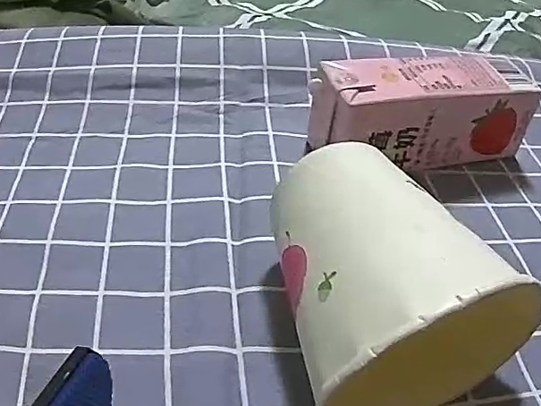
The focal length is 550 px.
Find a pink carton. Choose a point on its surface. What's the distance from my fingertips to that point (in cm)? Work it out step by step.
Where the fingertips would meet: pixel (325, 348), depth ≈ 13.1 cm
Pink carton: pixel (448, 109), depth ≈ 26.3 cm
Forward = object depth - fingertip depth = 26.3 - 13.1 = 13.2 cm
Right of the fingertips ≈ 6.0 cm
Down from the fingertips ≈ -8.2 cm
Straight-line distance = √(forward² + right² + down²) = √(13.2² + 6.0² + (-8.2)²) = 16.7 cm
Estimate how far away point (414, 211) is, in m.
0.171
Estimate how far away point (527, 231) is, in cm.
26.0
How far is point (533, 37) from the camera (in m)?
0.945
